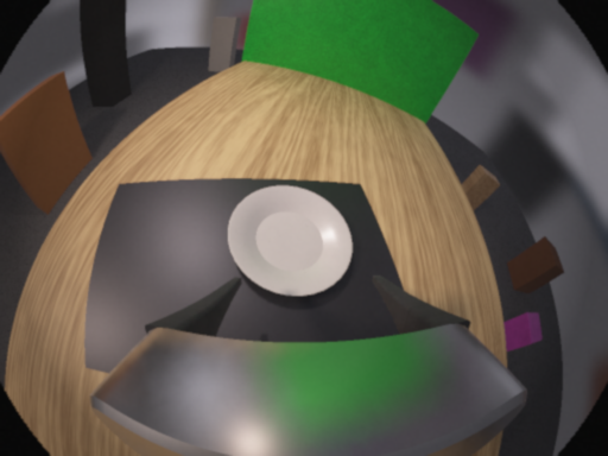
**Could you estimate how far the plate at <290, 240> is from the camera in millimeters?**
about 265 mm

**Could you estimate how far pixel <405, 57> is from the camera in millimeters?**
about 595 mm

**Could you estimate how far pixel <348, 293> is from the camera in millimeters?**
about 248 mm

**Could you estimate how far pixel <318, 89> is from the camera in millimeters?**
about 636 mm

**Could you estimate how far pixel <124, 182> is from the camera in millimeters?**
about 246 mm

